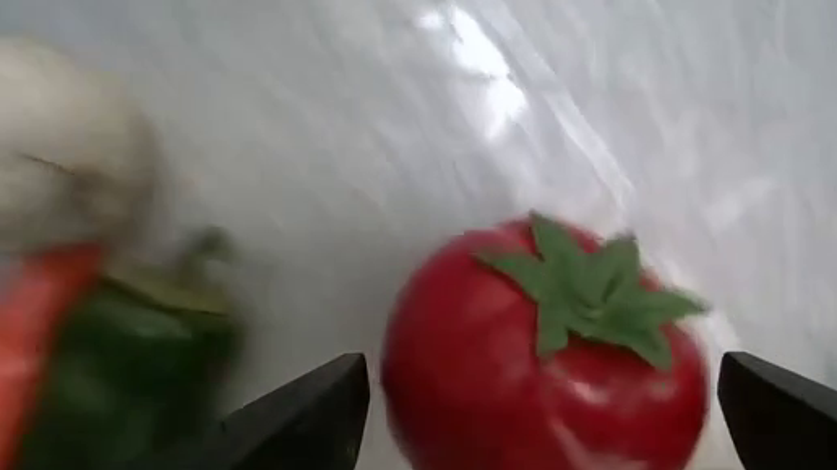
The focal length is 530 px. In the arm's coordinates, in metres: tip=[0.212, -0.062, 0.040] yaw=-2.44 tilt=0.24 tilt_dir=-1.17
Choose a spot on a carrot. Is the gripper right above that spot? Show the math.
Carrot: pixel (12, 339)
Where the gripper would land: (545, 377)
Offset right in the picture ~ -0.126 m
Offset up in the picture ~ 0.003 m
Picture right, in the arm's axes = (cos(yaw), sin(yaw)) = (cos(-2.44), sin(-2.44)) = (-0.764, -0.645)
Picture up, in the arm's axes = (-sin(yaw), cos(yaw)) = (0.645, -0.764)
Move = offset right * picture right + offset up * picture up = -0.126 * (-0.764, -0.645) + 0.003 * (0.645, -0.764) = (0.098, 0.079) m
Target = tip + move = (0.212, -0.062) + (0.098, 0.079) = (0.310, 0.017) m
Length of the move = sqrt(0.098**2 + 0.079**2) = 0.126 m
Lined up (within 0.02 m)? 0.126 >= 0.02, so no
